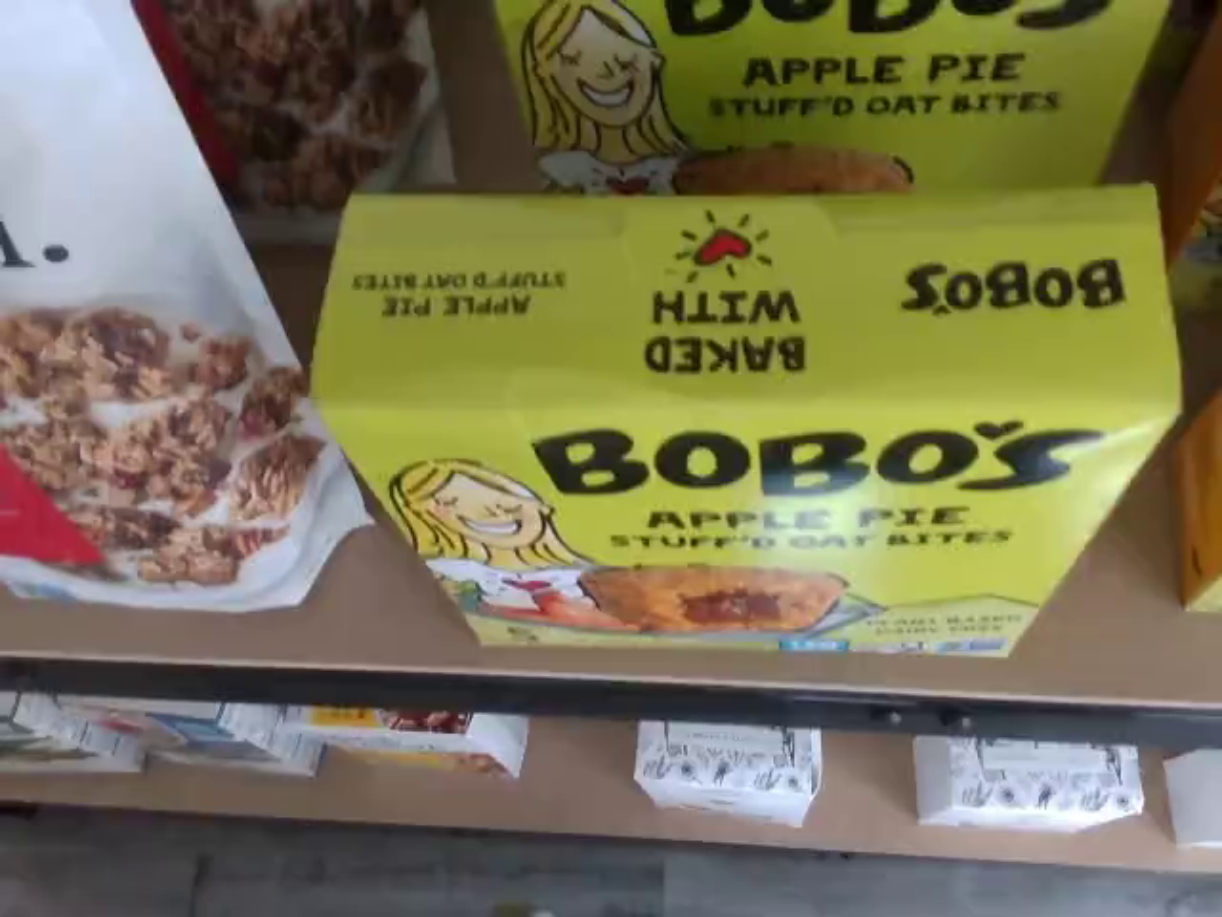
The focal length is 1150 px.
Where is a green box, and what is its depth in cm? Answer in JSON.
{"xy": [745, 421], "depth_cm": 20.8}
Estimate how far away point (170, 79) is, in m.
0.334
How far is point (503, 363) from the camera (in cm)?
21.1
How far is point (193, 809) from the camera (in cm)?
100.8
